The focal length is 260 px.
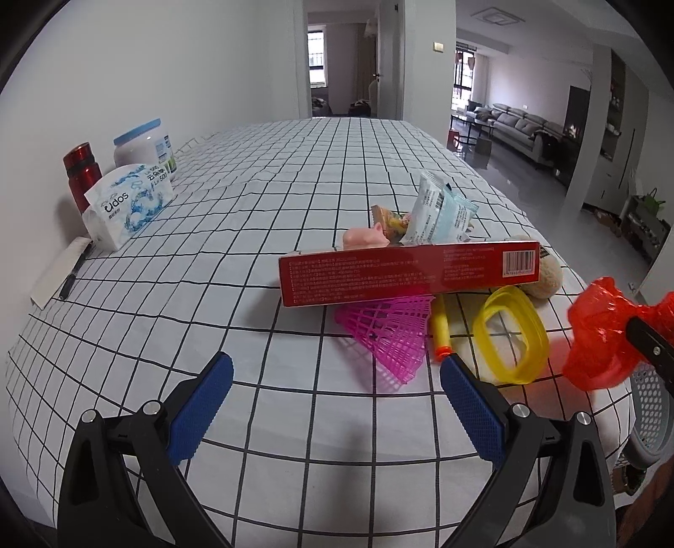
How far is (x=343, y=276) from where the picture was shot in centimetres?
17.1

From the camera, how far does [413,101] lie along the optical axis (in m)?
1.680

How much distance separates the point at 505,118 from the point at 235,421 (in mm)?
6388

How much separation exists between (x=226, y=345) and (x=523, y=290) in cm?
27.6

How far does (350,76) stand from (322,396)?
20.029 ft

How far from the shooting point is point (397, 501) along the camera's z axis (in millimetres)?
106

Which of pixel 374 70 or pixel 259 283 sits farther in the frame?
pixel 374 70

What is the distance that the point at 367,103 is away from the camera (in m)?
3.201

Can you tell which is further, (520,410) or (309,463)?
(309,463)

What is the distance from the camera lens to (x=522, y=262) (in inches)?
6.61

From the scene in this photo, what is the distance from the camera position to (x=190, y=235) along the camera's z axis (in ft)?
0.986

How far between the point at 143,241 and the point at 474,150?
4404mm

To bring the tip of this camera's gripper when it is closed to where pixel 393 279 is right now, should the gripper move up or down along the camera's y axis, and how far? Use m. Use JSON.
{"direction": "up", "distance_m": 0.037}

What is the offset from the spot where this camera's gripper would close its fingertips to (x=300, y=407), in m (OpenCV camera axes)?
(-0.023, 0.046, 0.022)

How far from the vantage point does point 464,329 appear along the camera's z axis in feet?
0.627

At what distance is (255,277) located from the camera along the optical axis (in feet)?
0.785

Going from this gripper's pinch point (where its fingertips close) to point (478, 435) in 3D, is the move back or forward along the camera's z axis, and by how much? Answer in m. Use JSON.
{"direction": "back", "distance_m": 0.062}

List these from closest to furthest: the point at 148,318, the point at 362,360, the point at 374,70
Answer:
the point at 362,360
the point at 148,318
the point at 374,70

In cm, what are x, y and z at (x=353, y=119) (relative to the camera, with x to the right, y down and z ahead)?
(6.2, -63.1, 85.9)

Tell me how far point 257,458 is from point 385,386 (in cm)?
9.6

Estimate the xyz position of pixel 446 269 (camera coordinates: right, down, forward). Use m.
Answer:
(0.077, -0.009, 0.169)

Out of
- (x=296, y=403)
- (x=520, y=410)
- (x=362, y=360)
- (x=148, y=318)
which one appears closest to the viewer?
(x=520, y=410)

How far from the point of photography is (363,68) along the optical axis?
4.046 meters

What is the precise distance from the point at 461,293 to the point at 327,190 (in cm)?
24.9

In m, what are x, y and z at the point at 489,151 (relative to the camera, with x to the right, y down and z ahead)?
(2.392, -2.051, 3.176)

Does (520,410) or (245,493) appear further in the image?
(245,493)

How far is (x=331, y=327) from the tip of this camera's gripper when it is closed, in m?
0.067
